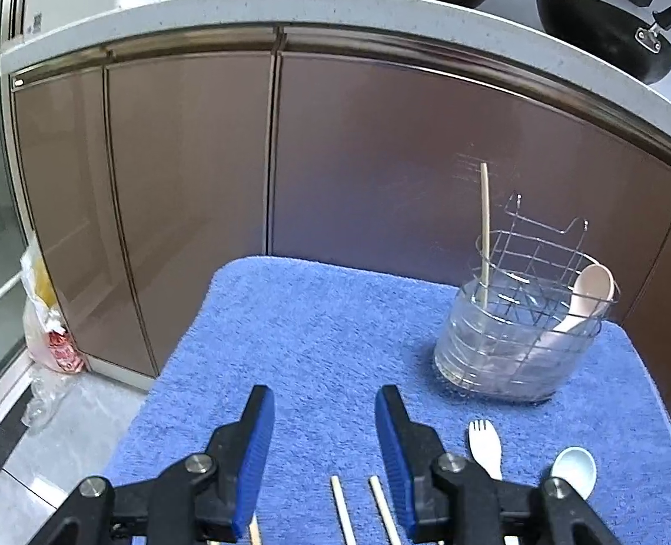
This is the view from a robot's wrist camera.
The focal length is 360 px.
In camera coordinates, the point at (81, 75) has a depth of 0.369 meters.
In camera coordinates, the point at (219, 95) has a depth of 0.375 meters.
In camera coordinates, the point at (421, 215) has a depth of 0.419 meters.
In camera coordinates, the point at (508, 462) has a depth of 0.245 meters.
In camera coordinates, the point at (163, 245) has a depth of 0.503 meters.
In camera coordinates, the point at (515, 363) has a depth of 0.277 meters.
